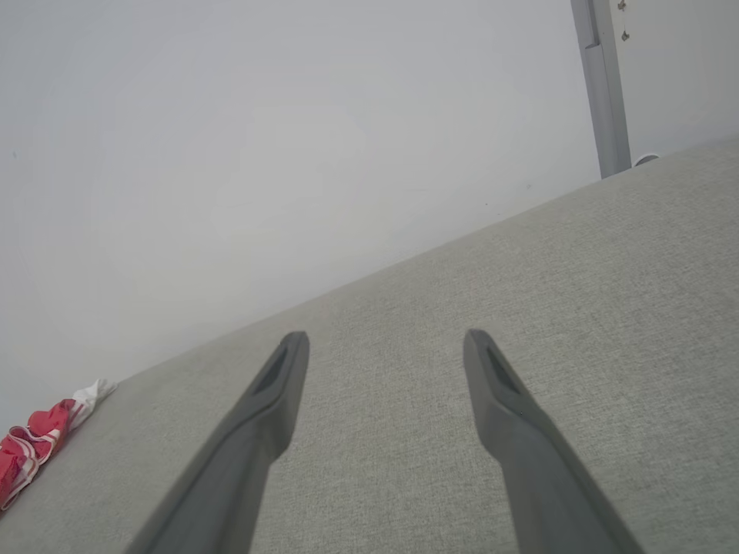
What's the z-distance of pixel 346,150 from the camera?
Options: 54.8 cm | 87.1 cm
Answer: 54.8 cm
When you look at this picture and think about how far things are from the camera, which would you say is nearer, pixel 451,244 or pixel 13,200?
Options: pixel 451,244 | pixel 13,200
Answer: pixel 451,244
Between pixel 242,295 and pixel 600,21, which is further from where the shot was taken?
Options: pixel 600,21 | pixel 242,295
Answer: pixel 242,295
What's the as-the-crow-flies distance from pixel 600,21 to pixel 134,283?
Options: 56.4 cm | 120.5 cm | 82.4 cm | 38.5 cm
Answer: 82.4 cm
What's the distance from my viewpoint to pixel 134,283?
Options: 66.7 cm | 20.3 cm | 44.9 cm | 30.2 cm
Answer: 66.7 cm
